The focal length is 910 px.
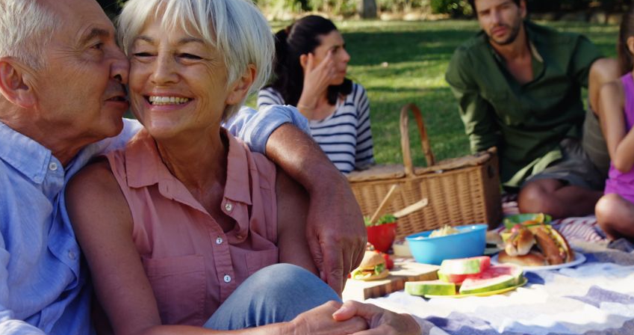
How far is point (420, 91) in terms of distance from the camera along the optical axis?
10.2m

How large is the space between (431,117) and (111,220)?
6.76m

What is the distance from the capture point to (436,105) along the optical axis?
9.36m

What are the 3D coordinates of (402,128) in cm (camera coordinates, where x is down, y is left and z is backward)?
(-22, -48, -513)

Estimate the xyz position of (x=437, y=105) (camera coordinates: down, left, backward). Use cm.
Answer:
(-64, -124, -938)

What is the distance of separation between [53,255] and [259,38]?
2.72 ft

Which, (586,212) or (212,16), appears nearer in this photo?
(212,16)

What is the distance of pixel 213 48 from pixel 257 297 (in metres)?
0.71

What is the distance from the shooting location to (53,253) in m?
2.29

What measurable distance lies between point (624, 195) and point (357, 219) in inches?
122

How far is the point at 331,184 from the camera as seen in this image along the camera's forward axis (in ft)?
8.88

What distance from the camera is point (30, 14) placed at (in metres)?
2.28

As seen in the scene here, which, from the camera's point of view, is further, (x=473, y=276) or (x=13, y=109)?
(x=473, y=276)

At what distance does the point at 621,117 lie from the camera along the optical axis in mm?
5318

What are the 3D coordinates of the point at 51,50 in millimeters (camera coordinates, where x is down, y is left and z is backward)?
(-297, 673, -2318)

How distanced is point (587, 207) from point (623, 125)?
25.0 inches

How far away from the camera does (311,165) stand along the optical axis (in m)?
2.74

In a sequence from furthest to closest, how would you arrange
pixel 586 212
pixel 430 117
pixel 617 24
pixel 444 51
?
pixel 617 24 → pixel 444 51 → pixel 430 117 → pixel 586 212

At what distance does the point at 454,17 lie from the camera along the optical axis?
730 inches

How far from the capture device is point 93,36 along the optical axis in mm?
2374

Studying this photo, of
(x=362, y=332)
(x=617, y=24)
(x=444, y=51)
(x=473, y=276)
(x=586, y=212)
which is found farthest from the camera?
(x=617, y=24)

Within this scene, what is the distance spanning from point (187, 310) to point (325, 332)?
50 centimetres
